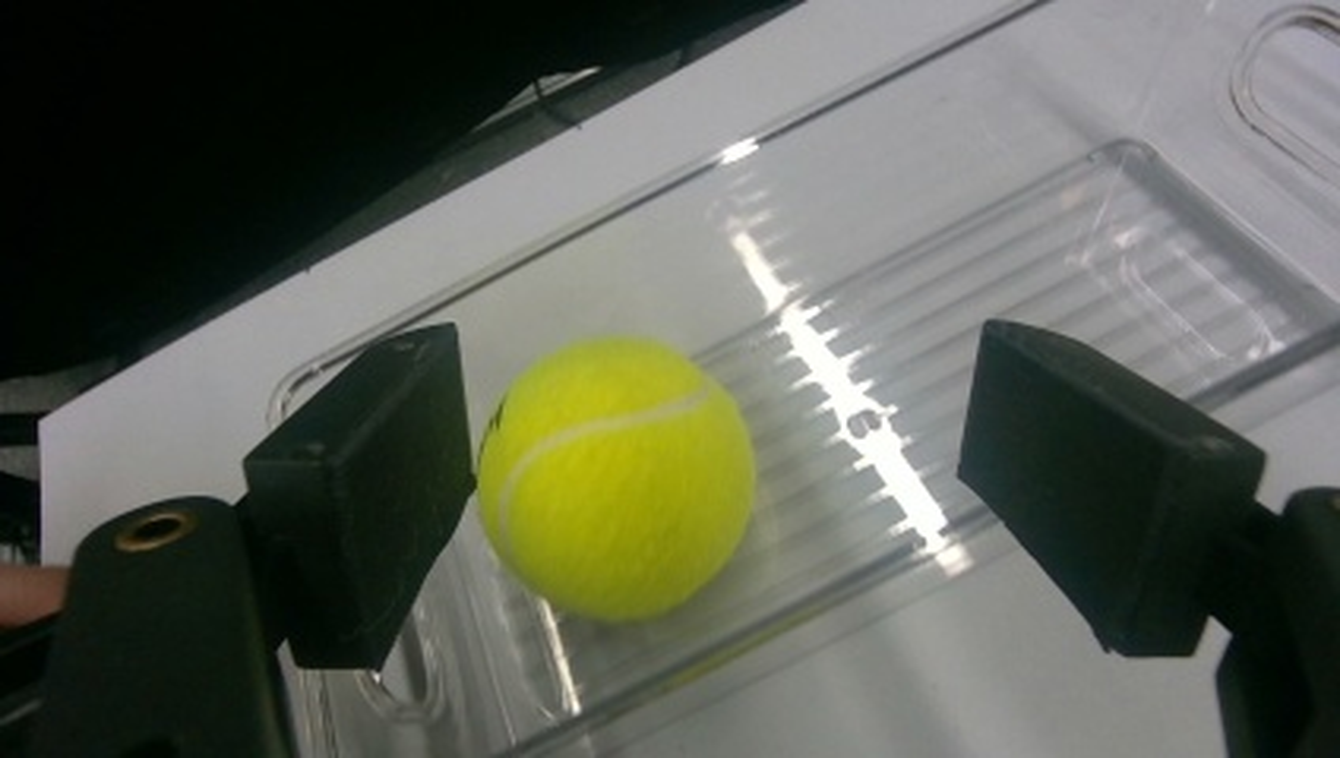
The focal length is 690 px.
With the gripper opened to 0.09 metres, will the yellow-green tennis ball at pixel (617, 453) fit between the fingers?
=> Yes.
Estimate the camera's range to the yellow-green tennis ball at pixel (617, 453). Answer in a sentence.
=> The distance from the camera to the yellow-green tennis ball at pixel (617, 453) is 6 inches.
